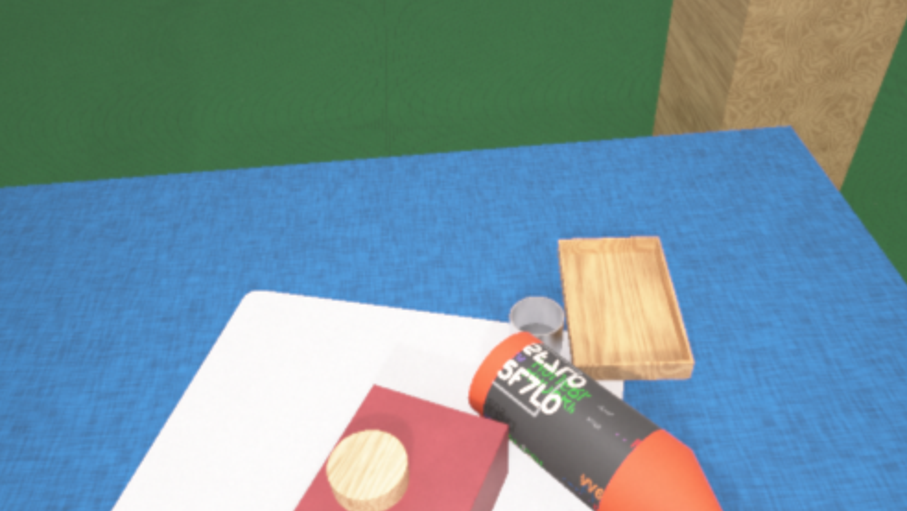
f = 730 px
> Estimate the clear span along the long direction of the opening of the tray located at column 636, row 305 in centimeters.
14
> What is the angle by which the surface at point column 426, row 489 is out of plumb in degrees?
90
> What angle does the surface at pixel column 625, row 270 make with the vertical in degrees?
90
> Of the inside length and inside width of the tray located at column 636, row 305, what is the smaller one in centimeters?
8
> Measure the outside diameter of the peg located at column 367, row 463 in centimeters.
5
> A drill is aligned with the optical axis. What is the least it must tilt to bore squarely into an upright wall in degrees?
42
